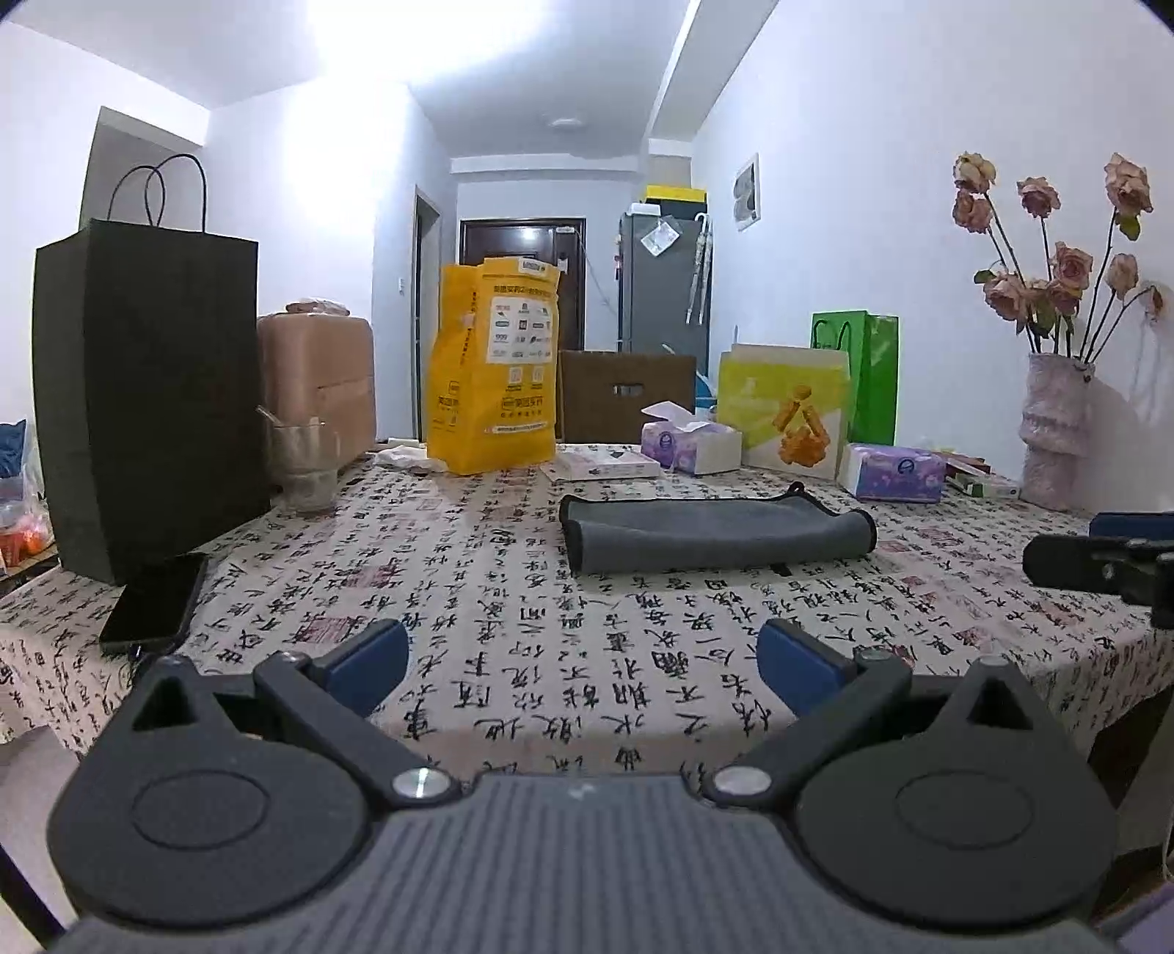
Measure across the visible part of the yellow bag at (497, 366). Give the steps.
Physical span ≈ 18.7 cm
Opposite edges: (430, 364), (554, 368)
Span in pixels = sqrt((554 - 430)^2 + (368 - 364)^2) = 124 px
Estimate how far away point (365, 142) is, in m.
2.535
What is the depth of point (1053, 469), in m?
0.614
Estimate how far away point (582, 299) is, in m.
4.898
